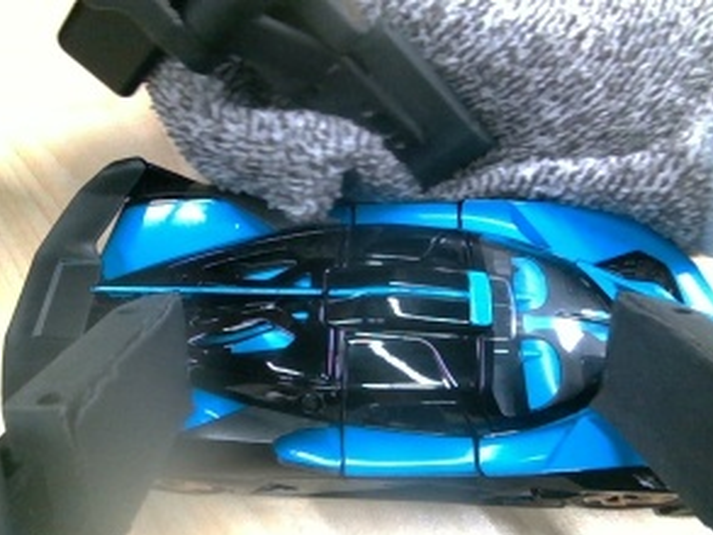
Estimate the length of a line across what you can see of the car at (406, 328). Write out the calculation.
True size ≈ 6.3 cm
Edges: (390, 496), (419, 203)
Size in the image = √((419 − 390)² + (496 − 203)²) = 294 px
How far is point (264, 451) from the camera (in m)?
0.095
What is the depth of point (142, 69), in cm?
10.6
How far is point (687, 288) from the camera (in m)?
0.115
